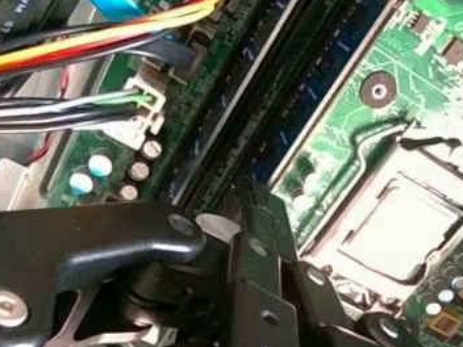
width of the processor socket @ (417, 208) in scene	5.5cm
